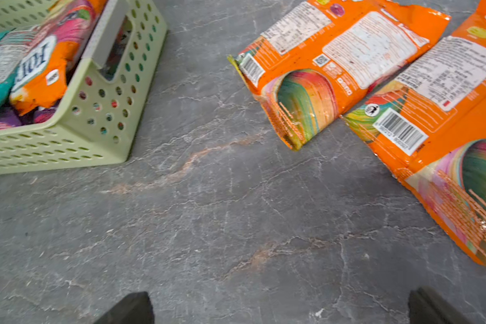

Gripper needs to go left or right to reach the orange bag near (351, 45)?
Right.
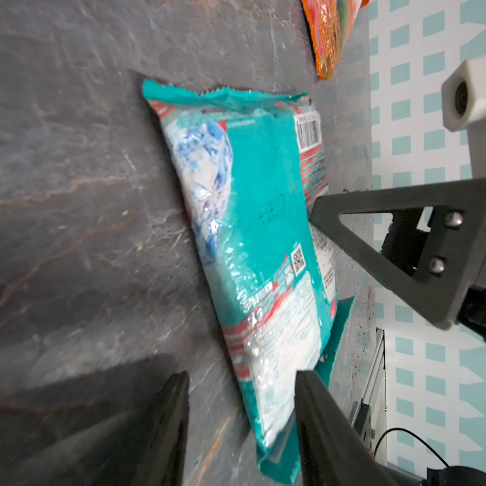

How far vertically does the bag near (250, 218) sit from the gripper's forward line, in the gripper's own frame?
Up by 4.4 cm.
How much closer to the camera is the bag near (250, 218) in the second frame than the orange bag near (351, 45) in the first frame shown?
14.3 cm.
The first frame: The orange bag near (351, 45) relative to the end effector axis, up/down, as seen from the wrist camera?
Up by 5.9 cm.
